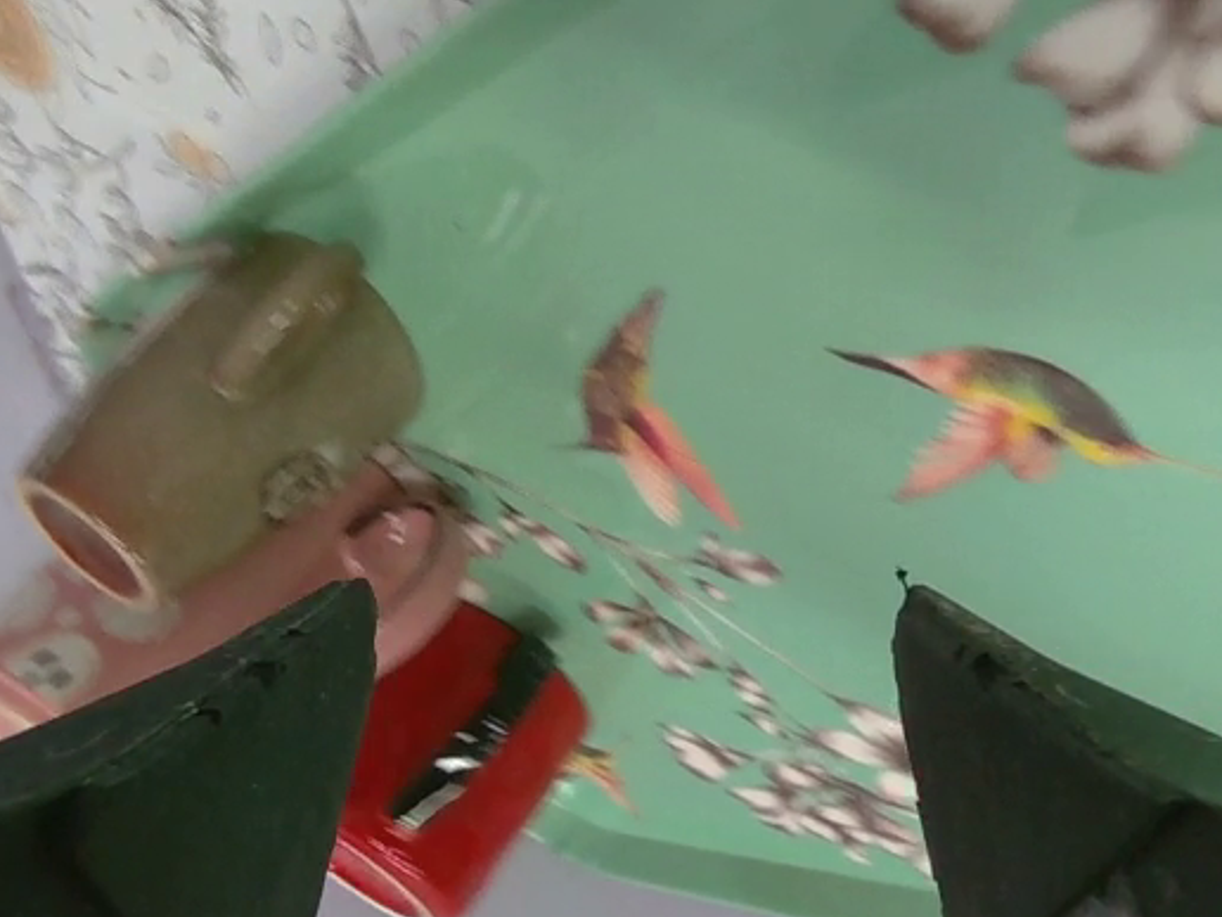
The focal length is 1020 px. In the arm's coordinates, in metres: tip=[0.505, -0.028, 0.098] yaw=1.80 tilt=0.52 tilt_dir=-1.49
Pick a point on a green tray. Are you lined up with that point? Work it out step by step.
Green tray: at (1194, 169)
Spot straight below the gripper: (830, 323)
Offset right in the image ≈ 0.050 m
Offset up in the image ≈ 0.047 m
Image right, in the arm's axes = (cos(yaw), sin(yaw)) = (cos(1.80), sin(1.80)) = (-0.227, 0.974)
Image up, in the arm's axes = (-sin(yaw), cos(yaw)) = (-0.974, -0.227)
Move = offset right · image right + offset up · image up = 0.050 · (-0.227, 0.974) + 0.047 · (-0.974, -0.227) = (-0.057, 0.038) m
Goal = tip + move = (0.505, -0.028) + (-0.057, 0.038) = (0.448, 0.010) m
Length of the move = √((-0.057)² + 0.038²) = 0.069 m
Lined up (within 0.02 m)? 0.069 ≥ 0.02, so no
